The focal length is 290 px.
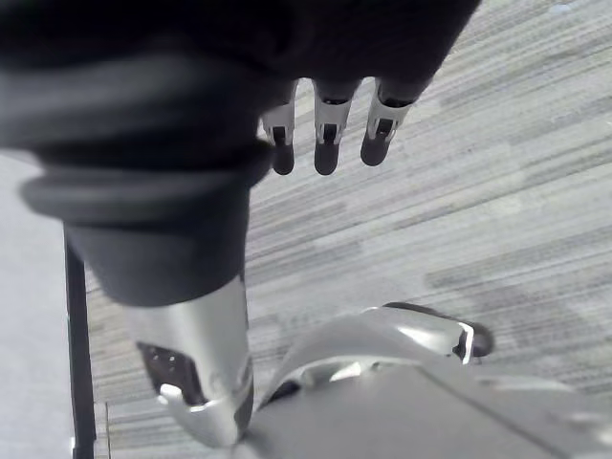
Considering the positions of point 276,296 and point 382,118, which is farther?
point 276,296

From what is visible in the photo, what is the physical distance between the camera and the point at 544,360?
48.8 cm

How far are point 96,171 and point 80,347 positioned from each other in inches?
41.47

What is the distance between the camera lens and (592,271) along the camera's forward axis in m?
0.480

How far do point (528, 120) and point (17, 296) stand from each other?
1.255 m

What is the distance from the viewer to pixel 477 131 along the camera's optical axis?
58.5 centimetres

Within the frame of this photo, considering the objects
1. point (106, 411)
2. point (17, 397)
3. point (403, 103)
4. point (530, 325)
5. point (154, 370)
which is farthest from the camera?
point (106, 411)

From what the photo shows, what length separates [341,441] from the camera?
0.570 feet

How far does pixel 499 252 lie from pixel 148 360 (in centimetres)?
62.2

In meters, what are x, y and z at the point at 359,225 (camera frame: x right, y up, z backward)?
(0.136, 0.032, -0.643)

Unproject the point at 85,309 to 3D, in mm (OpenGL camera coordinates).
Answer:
(-658, -217, -889)

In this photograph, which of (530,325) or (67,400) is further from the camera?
(67,400)

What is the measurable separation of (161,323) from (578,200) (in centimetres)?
69.2

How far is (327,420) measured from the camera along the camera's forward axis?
0.612ft

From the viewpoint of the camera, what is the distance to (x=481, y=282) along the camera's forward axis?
1.770 feet

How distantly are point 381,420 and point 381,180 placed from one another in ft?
1.741

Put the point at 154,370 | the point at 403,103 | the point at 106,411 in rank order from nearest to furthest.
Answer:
1. the point at 154,370
2. the point at 403,103
3. the point at 106,411

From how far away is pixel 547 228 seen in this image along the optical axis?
516 mm

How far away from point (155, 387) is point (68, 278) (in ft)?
3.380

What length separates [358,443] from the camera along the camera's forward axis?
0.176 metres

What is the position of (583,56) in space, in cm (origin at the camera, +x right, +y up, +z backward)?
(54.7, 34.9, -53.3)

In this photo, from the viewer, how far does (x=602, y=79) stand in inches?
20.30

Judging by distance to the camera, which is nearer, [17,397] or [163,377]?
[163,377]
